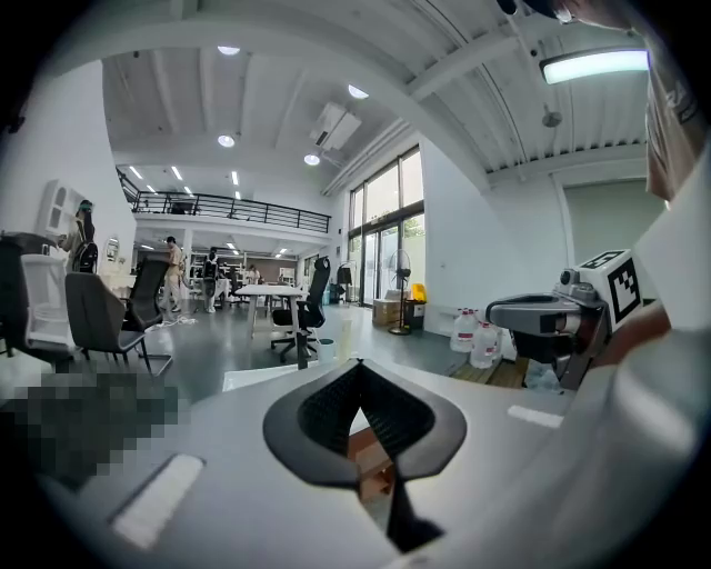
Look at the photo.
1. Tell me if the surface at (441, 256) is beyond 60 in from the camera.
Yes
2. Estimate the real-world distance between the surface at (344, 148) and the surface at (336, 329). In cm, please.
564.7 cm
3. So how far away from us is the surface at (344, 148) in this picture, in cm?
477.6 cm
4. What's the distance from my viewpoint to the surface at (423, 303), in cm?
299.7 cm
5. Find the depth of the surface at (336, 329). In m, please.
2.841 m
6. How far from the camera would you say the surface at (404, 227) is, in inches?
158.0 in
